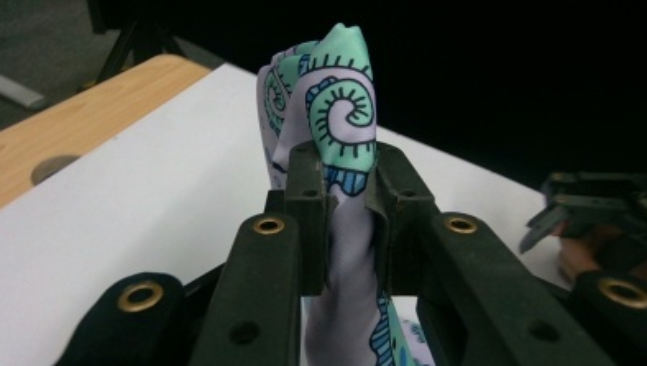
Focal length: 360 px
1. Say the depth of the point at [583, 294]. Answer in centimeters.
approx. 6.2 centimeters
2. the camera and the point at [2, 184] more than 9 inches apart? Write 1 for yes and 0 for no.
1
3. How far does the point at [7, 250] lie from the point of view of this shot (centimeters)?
approx. 24.2 centimeters
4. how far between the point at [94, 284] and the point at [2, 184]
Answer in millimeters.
approx. 144 millimeters
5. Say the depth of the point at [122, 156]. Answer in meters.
approx. 0.327 meters
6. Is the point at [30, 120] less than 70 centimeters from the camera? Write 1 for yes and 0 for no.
1
